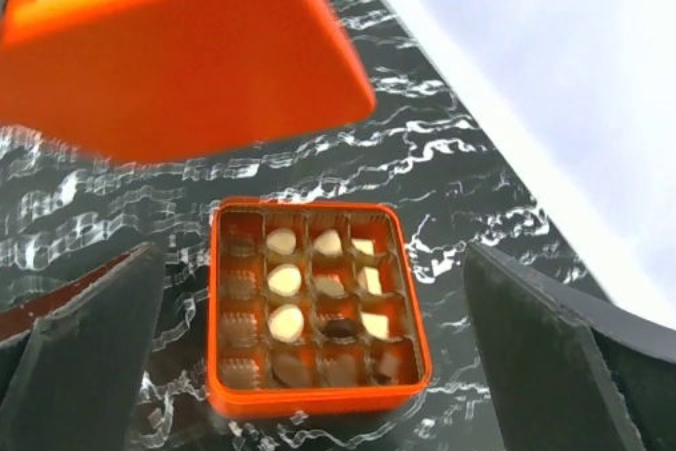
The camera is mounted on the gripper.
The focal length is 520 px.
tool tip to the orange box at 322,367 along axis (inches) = 3.6
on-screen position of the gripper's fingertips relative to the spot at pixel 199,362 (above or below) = above
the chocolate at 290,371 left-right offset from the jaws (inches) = left by 0.9
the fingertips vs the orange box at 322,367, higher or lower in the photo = higher
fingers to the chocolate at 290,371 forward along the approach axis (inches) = 3.5
